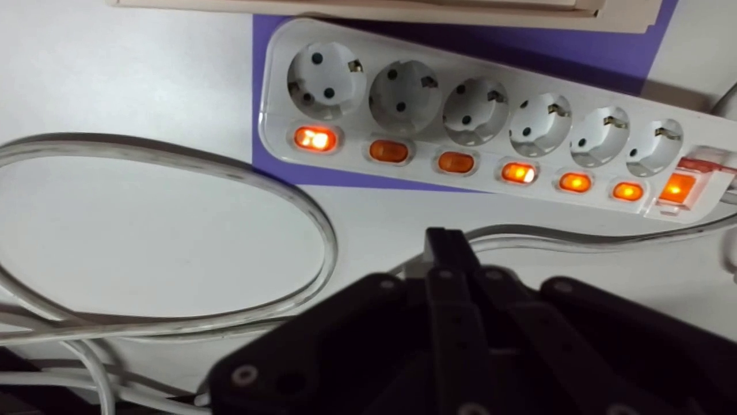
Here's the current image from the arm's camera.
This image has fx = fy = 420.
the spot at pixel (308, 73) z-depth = 0.228 m
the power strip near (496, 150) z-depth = 0.248 m
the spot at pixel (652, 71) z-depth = 0.290 m
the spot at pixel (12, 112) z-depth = 0.226 m
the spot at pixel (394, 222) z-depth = 0.305 m
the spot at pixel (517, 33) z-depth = 0.259 m
